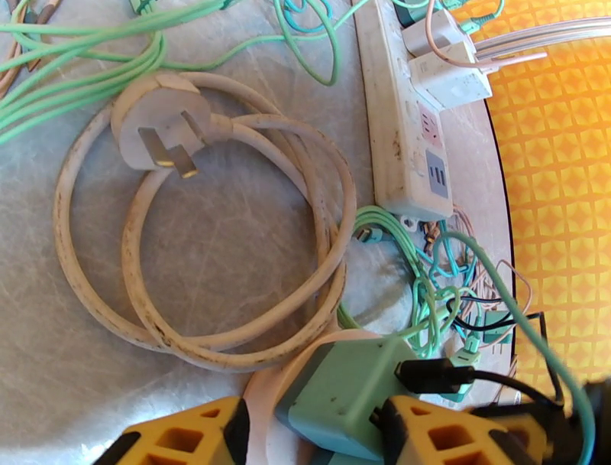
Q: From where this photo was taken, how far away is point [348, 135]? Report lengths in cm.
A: The camera sees point [348, 135] at a depth of 20.7 cm.
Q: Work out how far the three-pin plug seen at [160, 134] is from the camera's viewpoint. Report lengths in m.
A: From the lens, the three-pin plug seen at [160, 134] is about 0.094 m away.
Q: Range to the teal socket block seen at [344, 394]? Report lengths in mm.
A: The camera sees the teal socket block seen at [344, 394] at a depth of 91 mm.
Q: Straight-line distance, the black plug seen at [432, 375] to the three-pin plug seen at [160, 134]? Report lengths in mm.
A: Between the black plug seen at [432, 375] and the three-pin plug seen at [160, 134], the distance is 115 mm.
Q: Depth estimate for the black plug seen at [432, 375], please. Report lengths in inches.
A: The black plug seen at [432, 375] has a depth from the camera of 3.4 in.
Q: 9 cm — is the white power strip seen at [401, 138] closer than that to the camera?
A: no
